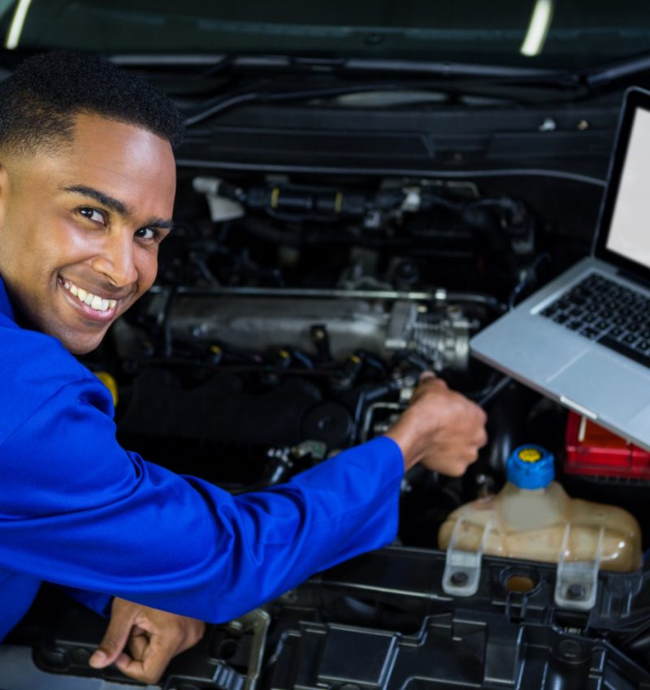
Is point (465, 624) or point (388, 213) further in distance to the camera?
point (388, 213)

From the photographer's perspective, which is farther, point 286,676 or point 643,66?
point 643,66

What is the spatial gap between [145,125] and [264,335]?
0.71 m

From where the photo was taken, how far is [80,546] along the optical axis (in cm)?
127

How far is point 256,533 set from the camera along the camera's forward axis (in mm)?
1374

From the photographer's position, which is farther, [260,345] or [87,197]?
[260,345]

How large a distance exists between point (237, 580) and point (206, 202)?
3.42 ft

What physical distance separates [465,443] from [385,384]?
0.60 ft

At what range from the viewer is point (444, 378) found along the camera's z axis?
1.88 metres

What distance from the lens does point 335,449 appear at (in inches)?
66.8

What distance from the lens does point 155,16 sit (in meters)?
2.06

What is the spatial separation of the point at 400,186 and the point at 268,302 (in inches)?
13.5

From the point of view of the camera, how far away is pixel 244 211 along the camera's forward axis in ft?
6.88

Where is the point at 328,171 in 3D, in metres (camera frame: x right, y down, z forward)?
(0.01, -0.33, 1.92)

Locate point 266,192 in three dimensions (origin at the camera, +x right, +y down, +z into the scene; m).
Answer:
(-0.11, -0.30, 1.98)

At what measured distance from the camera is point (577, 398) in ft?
5.41

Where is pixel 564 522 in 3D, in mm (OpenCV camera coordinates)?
(380, 282, 1600)

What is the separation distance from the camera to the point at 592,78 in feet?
5.93

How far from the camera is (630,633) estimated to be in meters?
1.40

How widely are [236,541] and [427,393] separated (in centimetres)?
46

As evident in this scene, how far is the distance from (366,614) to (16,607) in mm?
533
